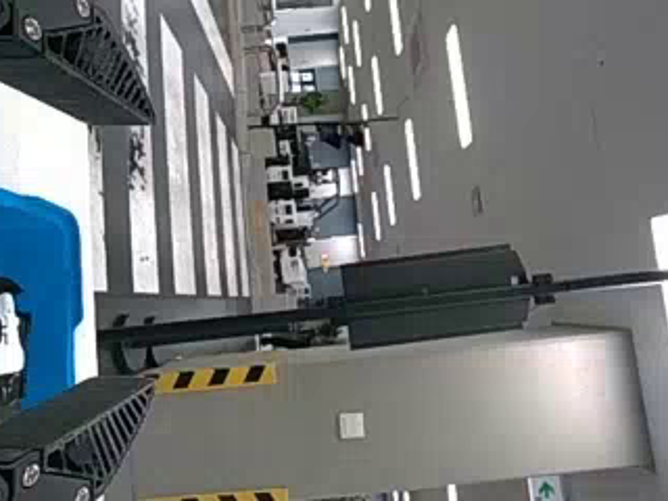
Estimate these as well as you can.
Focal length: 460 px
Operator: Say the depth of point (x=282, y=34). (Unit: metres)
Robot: 7.36 m.
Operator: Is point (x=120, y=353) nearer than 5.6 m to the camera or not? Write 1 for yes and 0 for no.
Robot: 1
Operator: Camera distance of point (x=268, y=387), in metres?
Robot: 2.40 m.
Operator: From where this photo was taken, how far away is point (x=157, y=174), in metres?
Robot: 3.16 m.
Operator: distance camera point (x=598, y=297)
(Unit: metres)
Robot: 2.71 m.
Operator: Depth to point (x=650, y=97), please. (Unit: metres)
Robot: 2.14 m.
